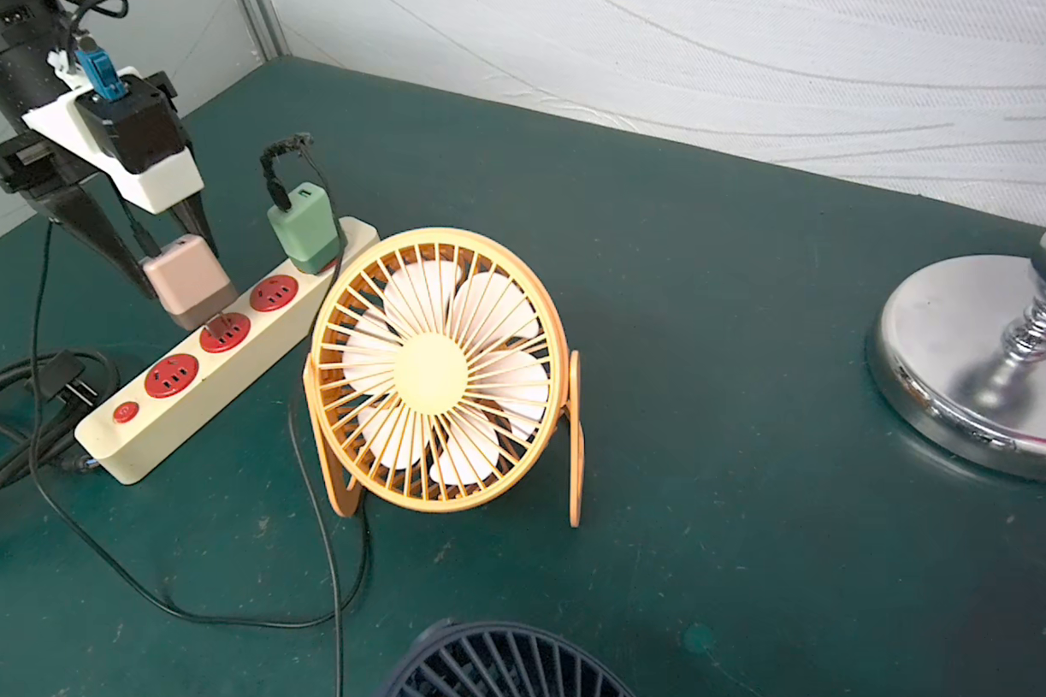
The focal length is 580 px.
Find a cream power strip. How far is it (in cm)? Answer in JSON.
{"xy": [170, 401], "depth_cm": 39.0}
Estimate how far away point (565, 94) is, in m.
0.58
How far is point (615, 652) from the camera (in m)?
0.29
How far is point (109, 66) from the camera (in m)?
0.27
